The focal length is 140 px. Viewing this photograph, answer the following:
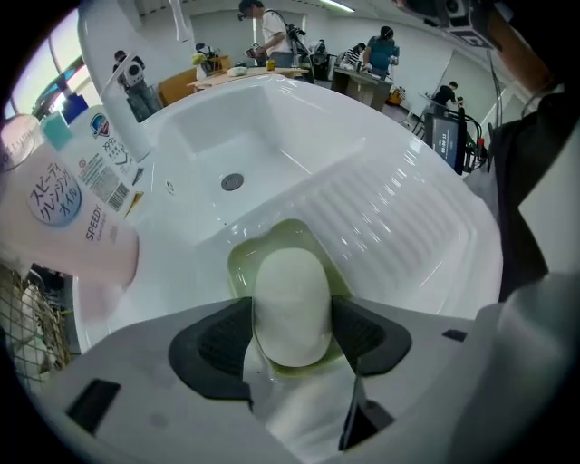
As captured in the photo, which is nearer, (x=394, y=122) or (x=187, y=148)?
(x=394, y=122)

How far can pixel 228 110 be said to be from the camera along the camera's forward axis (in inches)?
11.71

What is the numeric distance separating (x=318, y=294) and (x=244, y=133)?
0.49 meters

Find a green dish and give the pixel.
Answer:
[272, 237]

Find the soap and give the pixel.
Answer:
(290, 280)

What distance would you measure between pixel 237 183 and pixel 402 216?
1.064 ft

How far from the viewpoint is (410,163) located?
0.15m

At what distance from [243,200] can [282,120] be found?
235 millimetres

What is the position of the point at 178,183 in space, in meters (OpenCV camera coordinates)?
(-0.191, -0.080, 0.181)

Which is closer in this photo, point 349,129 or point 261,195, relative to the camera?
point 349,129

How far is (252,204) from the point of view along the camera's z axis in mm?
278

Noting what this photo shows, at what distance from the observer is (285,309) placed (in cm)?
8.2

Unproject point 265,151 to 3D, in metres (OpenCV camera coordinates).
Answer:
(-0.075, -0.221, 0.345)

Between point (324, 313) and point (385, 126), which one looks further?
point (385, 126)

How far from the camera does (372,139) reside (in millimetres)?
178

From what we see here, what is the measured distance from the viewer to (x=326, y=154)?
25.3cm

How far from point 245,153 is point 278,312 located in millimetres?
400

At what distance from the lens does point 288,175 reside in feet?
1.01

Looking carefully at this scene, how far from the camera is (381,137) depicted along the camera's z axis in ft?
0.56
